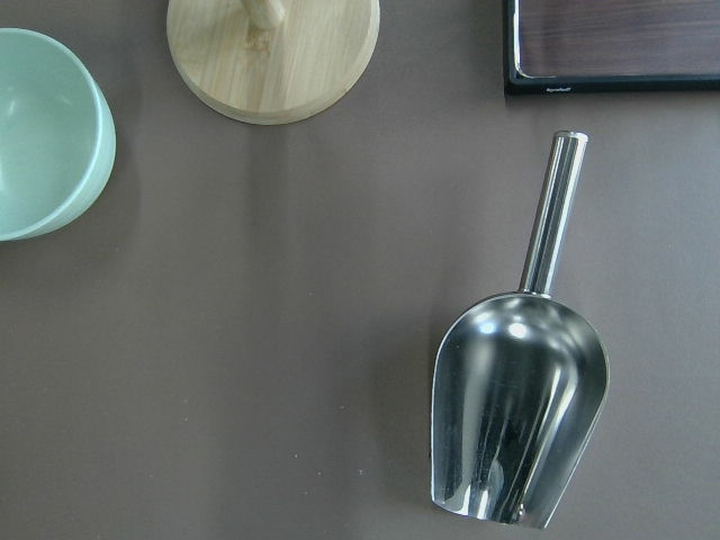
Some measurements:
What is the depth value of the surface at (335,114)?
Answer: The z-distance from the camera to the surface at (335,114) is 36.1 centimetres.
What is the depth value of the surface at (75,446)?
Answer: The z-distance from the camera to the surface at (75,446) is 35.2 centimetres.
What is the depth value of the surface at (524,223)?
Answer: The z-distance from the camera to the surface at (524,223) is 34.5 centimetres.
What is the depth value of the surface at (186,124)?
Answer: The z-distance from the camera to the surface at (186,124) is 36.8 centimetres.
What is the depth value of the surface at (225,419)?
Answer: The z-distance from the camera to the surface at (225,419) is 34.7 centimetres.
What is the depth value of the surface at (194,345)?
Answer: The z-distance from the camera to the surface at (194,345) is 35.3 centimetres.
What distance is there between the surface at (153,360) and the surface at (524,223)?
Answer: Taking depth into account, the surface at (153,360) and the surface at (524,223) are 26.6 centimetres apart.
